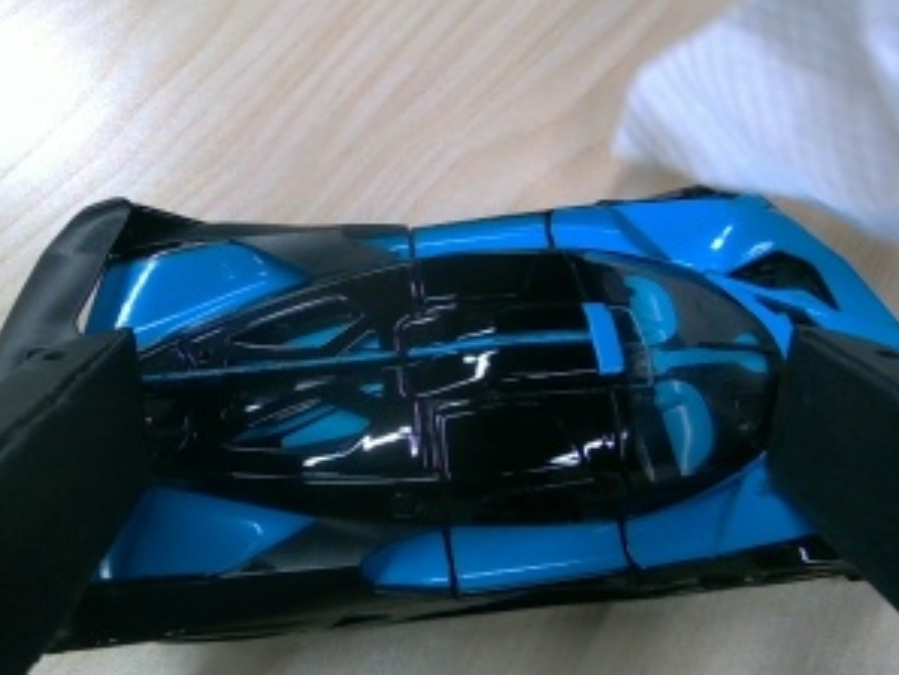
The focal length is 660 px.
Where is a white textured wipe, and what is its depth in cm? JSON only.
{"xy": [846, 98], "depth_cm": 11.1}
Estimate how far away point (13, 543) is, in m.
0.060
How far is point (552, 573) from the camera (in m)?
0.090
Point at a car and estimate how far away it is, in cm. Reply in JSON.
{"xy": [458, 401], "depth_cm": 8.6}
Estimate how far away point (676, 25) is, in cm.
18.3
